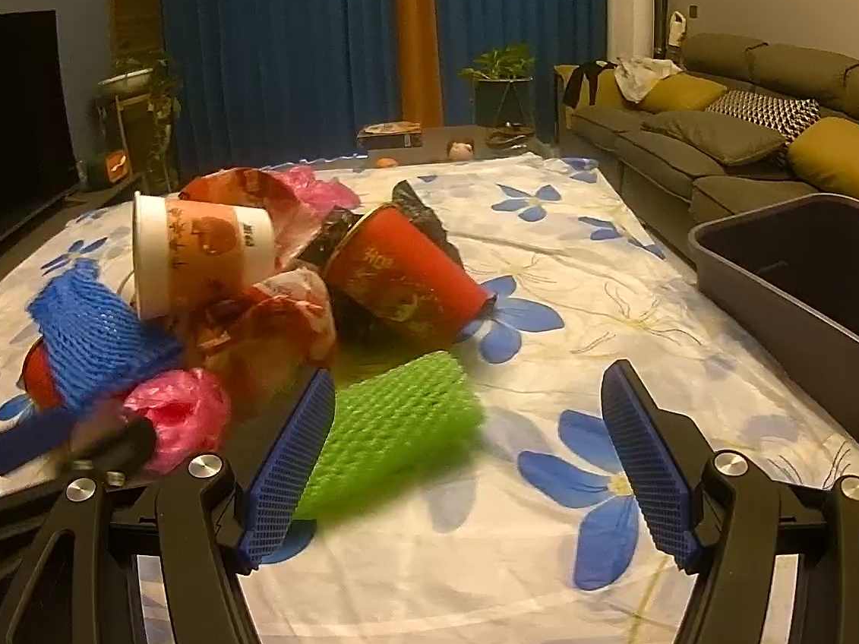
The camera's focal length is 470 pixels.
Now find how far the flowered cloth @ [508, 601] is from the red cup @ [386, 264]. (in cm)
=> 17.9 centimetres.
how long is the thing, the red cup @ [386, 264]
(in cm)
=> 8.2 centimetres.
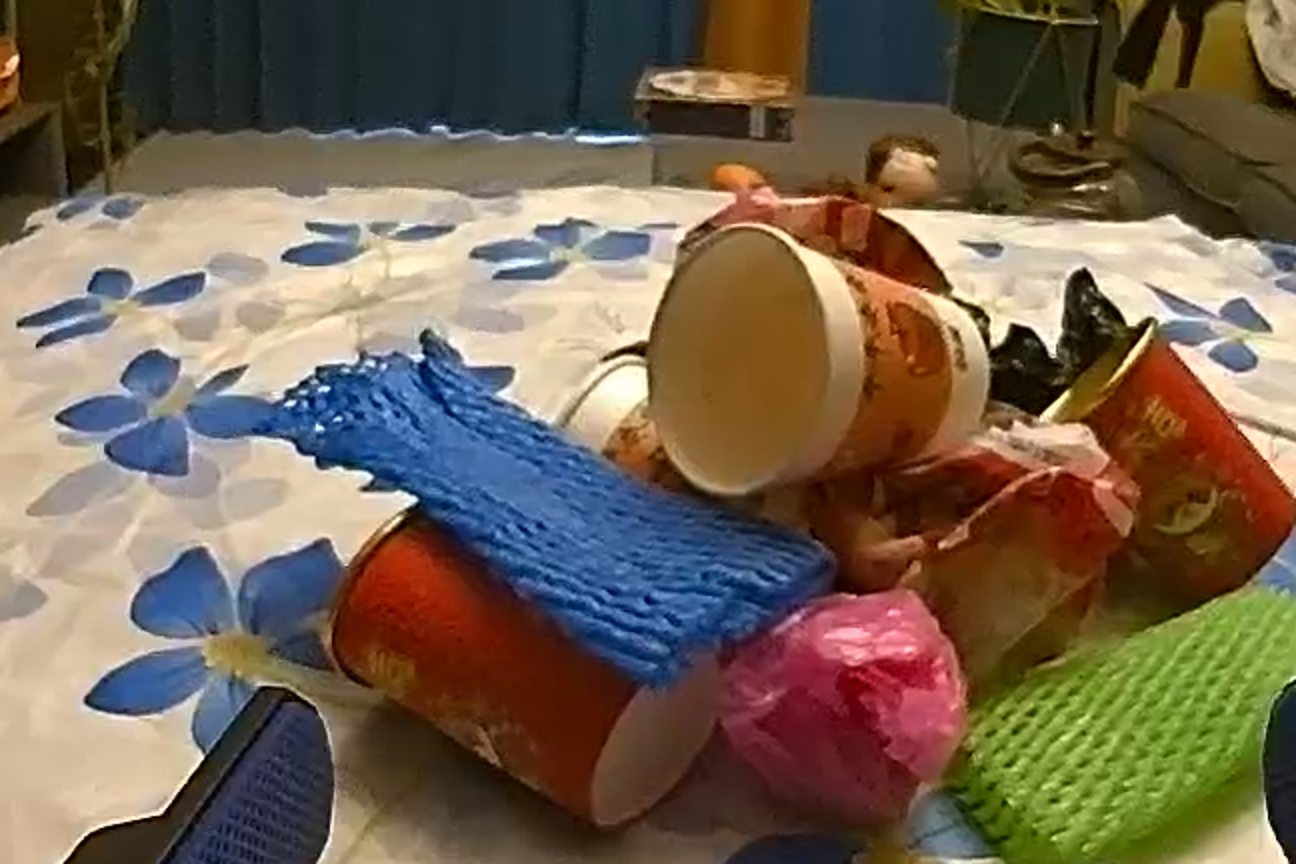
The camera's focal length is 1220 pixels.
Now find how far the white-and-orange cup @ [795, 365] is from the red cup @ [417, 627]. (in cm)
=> 11.4 centimetres.
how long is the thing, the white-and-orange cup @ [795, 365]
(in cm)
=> 9.8 centimetres.
